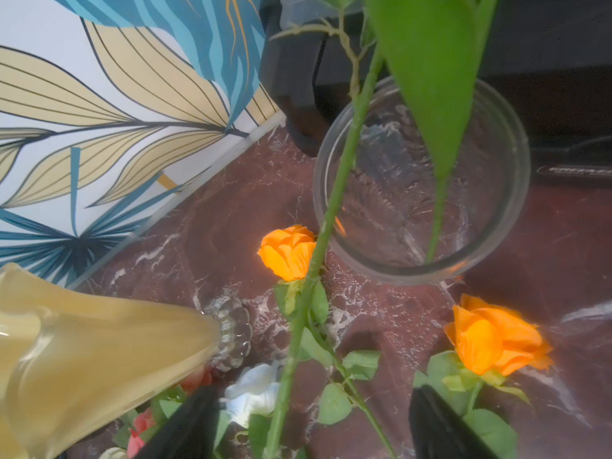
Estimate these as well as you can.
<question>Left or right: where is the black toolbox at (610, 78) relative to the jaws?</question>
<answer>It's right for the black toolbox at (610, 78).</answer>
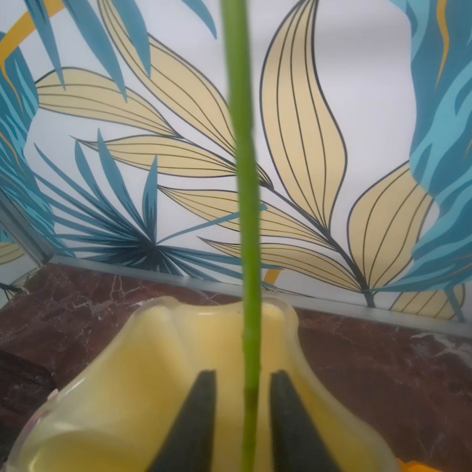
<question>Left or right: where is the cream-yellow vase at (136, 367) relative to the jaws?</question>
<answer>It's left for the cream-yellow vase at (136, 367).</answer>
